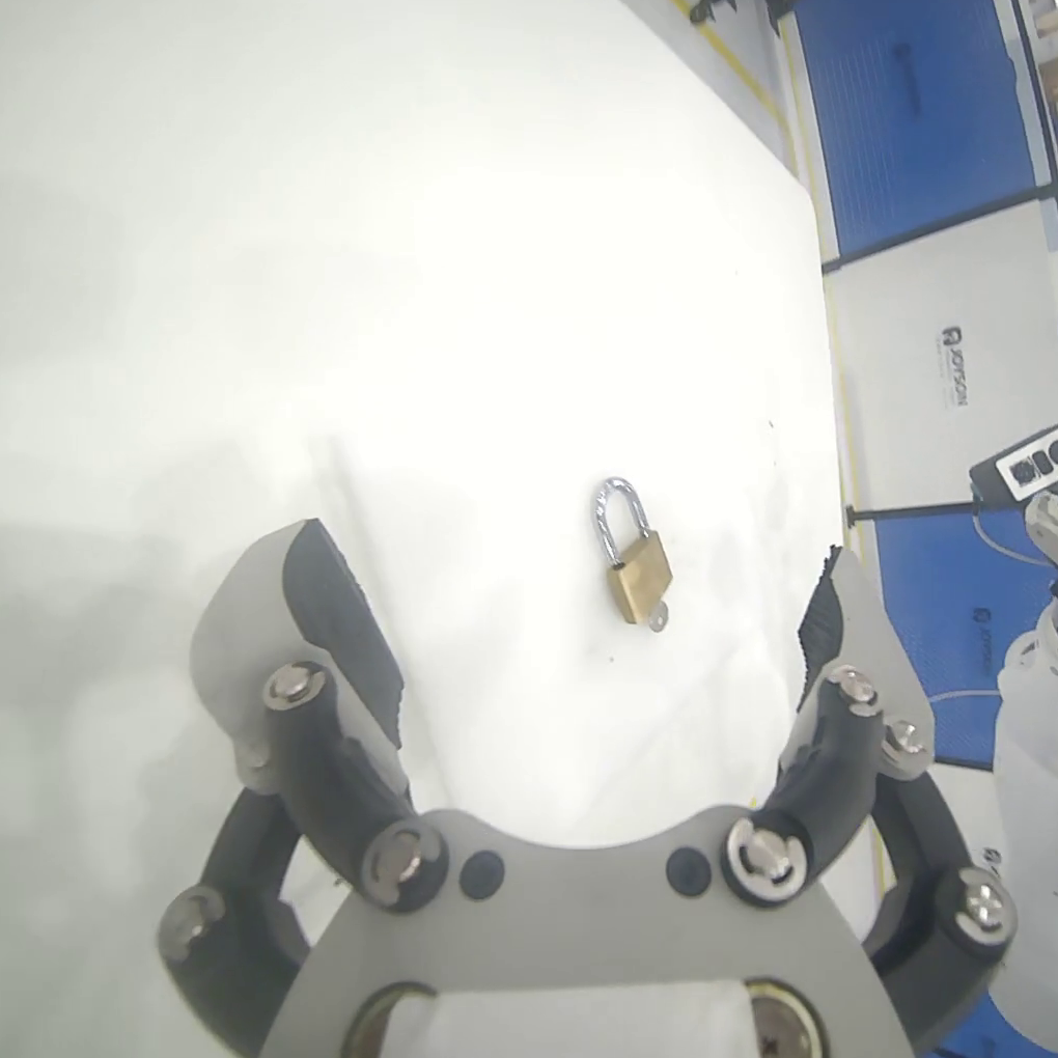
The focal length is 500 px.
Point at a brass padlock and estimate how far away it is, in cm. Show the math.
Pixel: (639, 574)
Edges: (615, 478), (653, 631)
Apparent size = sqrt((653 - 615)^2 + (631 - 478)^2) = 158 px
Actual size: about 9.3 cm
Distance = focal length * actual size / apparent size = 500 * 9.3 / 158 = 29.4 cm
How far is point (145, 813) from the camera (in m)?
0.123
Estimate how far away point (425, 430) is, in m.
0.191
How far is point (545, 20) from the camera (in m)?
0.250
